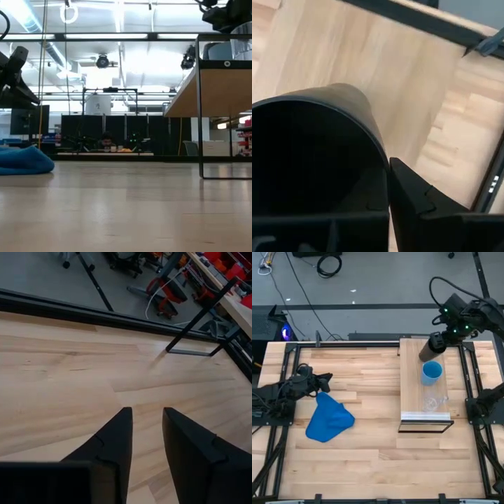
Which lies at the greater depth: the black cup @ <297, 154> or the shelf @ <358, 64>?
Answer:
shelf
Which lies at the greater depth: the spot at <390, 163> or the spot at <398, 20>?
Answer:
spot at <398, 20>
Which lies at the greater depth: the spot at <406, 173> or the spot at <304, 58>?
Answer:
spot at <304, 58>
